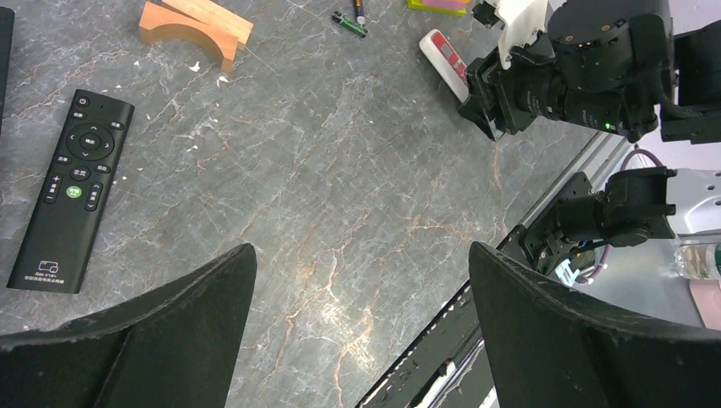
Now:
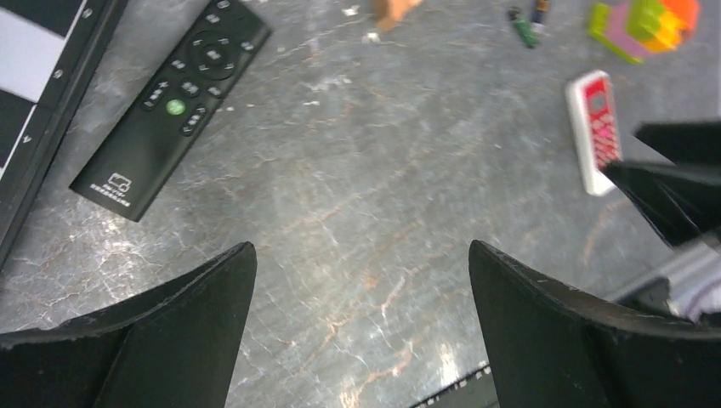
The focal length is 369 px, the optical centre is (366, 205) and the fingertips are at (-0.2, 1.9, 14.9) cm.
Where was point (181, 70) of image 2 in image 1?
[67, 162]
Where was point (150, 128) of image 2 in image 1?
[58, 215]
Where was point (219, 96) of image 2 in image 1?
[109, 170]
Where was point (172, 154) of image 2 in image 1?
[85, 228]
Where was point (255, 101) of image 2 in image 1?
[143, 164]
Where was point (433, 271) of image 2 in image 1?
[360, 242]
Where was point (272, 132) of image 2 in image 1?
[168, 182]
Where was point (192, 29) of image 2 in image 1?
[64, 129]
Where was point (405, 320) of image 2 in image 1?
[353, 291]
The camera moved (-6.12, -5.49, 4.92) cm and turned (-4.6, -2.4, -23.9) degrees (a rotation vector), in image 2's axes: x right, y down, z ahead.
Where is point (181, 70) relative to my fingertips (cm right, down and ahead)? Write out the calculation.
In image 1: (67, 162)
Lens distortion: small
Without the rotation = (67, 162) rotated by (4.6, 2.4, 23.9) degrees = (133, 20)
Parallax in y = 20 − 70 = -50 px
Pixels from centre = 20 − 205 = -185 px
Depth = (focal length × move down − pixels from centre × move ahead) / parallax = (369 × (-5.49) − (-185) × 4.92) / (-50) = (-2025.81 − (-910.2)) / (-50) = -1115.61 / (-50) = 22.3 cm
Right of the camera ≈ -11.3 cm
Down from the camera ≈ -8.3 cm
Offset = (right, down, depth) − fingertips = (-11.3, -8.3, 22.3) − (-0.2, 1.9, 14.9) = (-11.1, -10.2, 7.4) cm
Is that point where the fingertips would close? no
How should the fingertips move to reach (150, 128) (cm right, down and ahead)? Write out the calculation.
In image 1: (58, 215)
Lens distortion: small
Without the rotation = (58, 215) rotated by (4.6, 2.4, 23.9) degrees = (106, 66)
Parallax in y = 66 − 128 = -62 px
Pixels from centre = 66 − 205 = -139 px
Depth = (focal length × move down − pixels from centre × move ahead) / parallax = (369 × (-5.49) − (-139) × 4.92) / (-62) = (-2025.81 − (-683.88)) / (-62) = -1341.93 / (-62) = 21.6 cm
Right of the camera = (x − centre x) × depth / focal length = (150 − 366) × 21.6 / 369 = -12.6 cm
Down from the camera = (y − centre y) × depth / focal length = (128 − 205) × 21.6 / 369 = -4.5 cm
Offset = (right, down, depth) − fingertips = (-12.6, -4.5, 21.6) − (-0.2, 1.9, 14.9) = (-12.4, -6.4, 6.7) cm
Is that point where the fingertips would close? no
